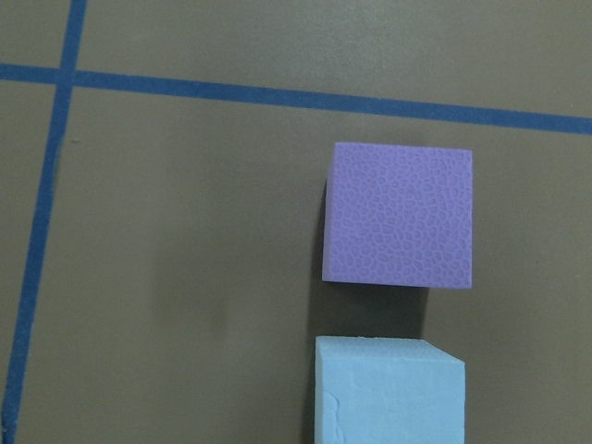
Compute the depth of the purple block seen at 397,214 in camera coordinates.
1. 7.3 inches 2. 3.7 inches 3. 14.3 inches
1.
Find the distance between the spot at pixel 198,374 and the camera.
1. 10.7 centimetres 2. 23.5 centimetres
2.
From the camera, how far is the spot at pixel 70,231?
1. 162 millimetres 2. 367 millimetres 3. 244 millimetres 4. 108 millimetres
3.
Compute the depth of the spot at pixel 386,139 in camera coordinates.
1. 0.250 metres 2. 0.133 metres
1.
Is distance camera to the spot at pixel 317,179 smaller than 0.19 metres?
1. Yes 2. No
2.
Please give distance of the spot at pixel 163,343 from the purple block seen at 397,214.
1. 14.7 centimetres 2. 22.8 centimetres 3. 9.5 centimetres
1.
